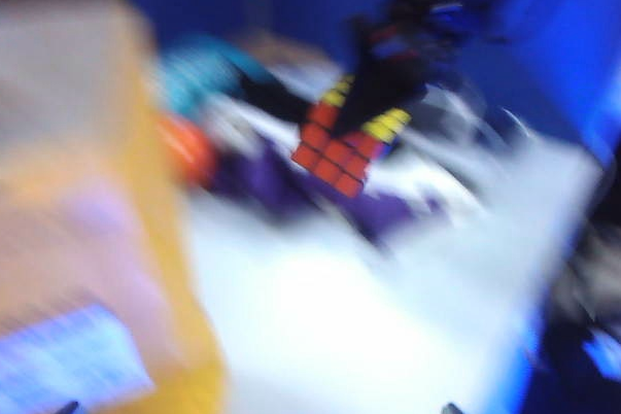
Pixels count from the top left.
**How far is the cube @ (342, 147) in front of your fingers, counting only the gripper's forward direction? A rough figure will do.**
9 in

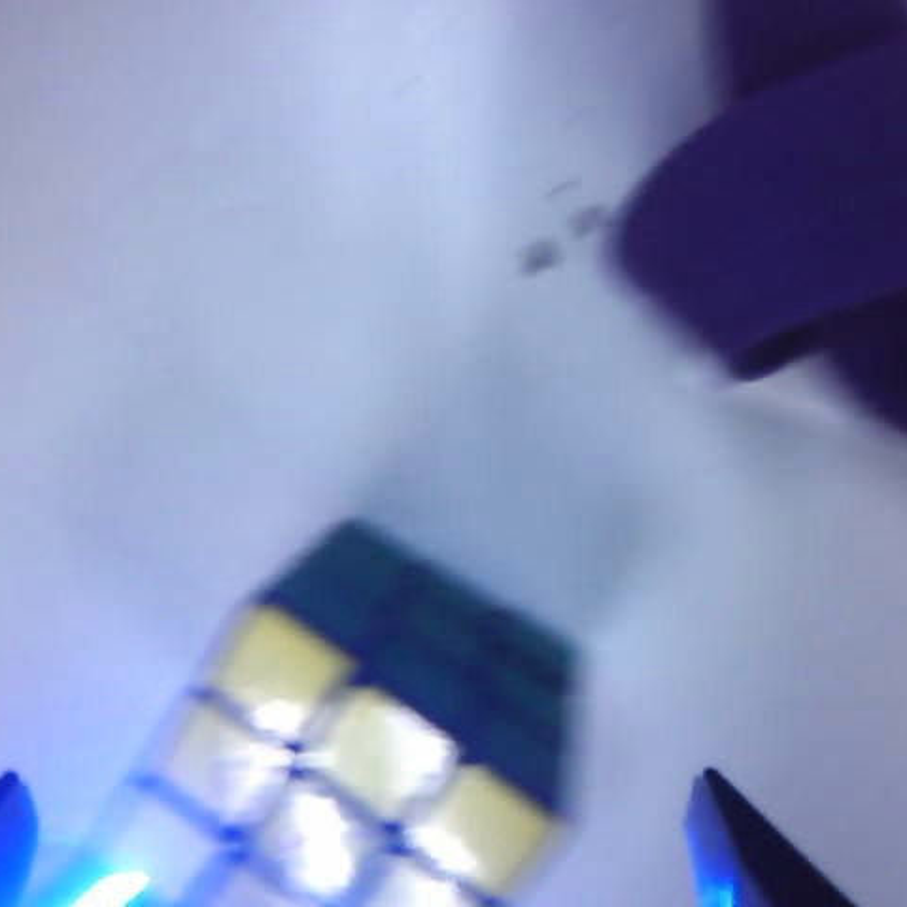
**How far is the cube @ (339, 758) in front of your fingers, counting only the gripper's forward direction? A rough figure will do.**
1 in

